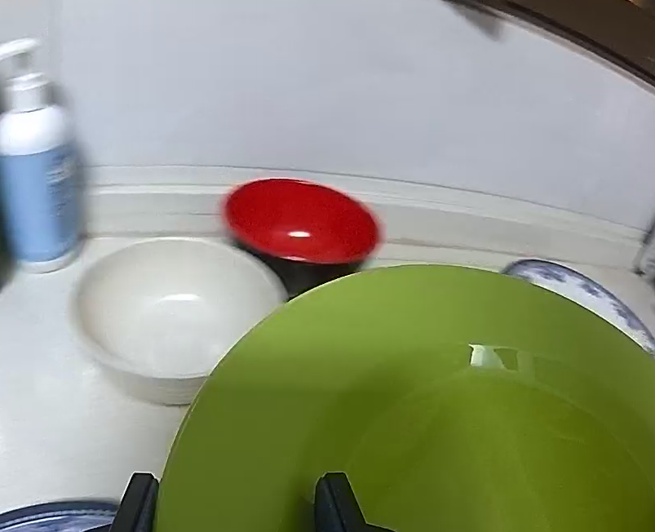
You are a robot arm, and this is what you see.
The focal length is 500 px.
depth check: the spot at (68, 167) beyond the spot at (236, 199)? no
The spot at (75, 229) or the spot at (317, 512), which one's closer? the spot at (317, 512)
How far off is the spot at (53, 158) from whoever took this picture in millimeters? 305 mm
The spot at (143, 73) and the spot at (484, 261): which one is nearer to the camera? the spot at (143, 73)
how far between the spot at (53, 158) and the spot at (236, 199)
(Unit: millimeters) 143 mm
Compute the norm of the vector from the spot at (75, 229) to the spot at (484, 261). (Unit: millimeters) 399 mm
